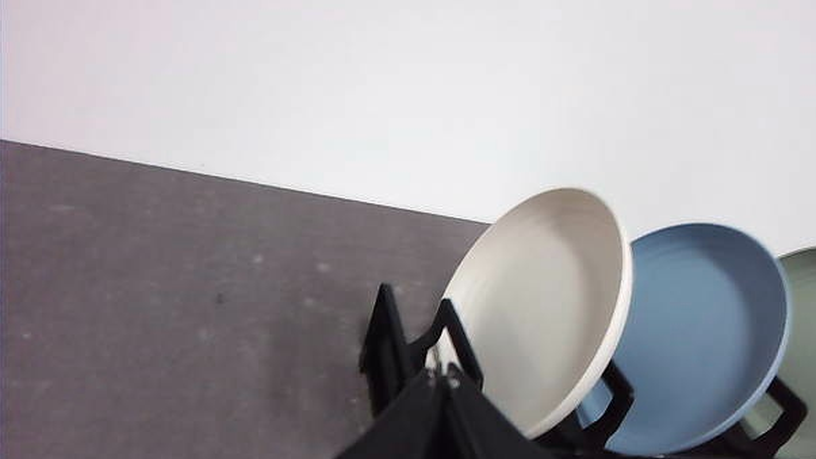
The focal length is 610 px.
Question: Can you tell me the distance from the gripper's fingers to the matte cream yellow plate located at column 547, row 299 (meters)? Number only.
Answer: 0.342

Question: What distance is the blue plate located at column 704, row 333 from the robot's fingertips (meters)? Number only.
Answer: 0.401

